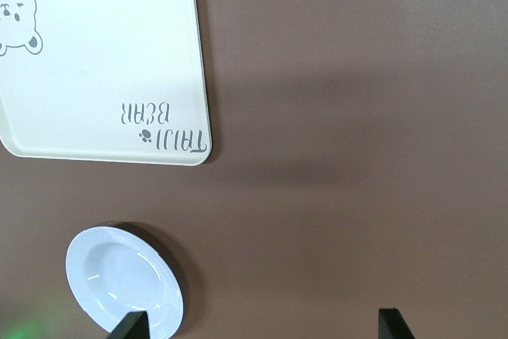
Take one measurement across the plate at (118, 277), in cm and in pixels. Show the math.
Real span ≈ 21.7 cm
Edge pixels: (76, 237), (172, 334)
Span in the image = √((172 - 76)² + (334 - 237)²) = 136 px
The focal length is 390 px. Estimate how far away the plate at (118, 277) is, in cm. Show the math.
Distance = focal length · real span / span in the image = 390 · 21.7 / 136 = 62.2 cm
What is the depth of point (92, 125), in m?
0.569
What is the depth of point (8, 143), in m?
0.621
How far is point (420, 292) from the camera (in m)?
0.501
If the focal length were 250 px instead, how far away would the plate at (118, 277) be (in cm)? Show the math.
Distance = focal length · real span / span in the image = 250 · 21.7 / 136 = 39.9 cm
